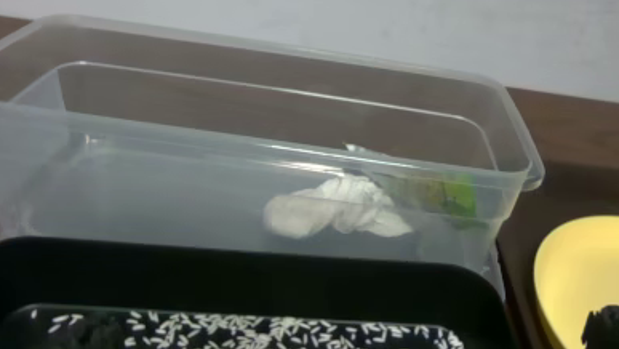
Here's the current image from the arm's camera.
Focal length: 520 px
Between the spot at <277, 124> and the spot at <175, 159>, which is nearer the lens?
spot at <175, 159>

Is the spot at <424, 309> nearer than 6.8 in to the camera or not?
No.

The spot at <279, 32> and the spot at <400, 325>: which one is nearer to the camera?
spot at <400, 325>

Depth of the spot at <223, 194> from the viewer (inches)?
10.9

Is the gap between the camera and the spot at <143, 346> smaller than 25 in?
Yes.

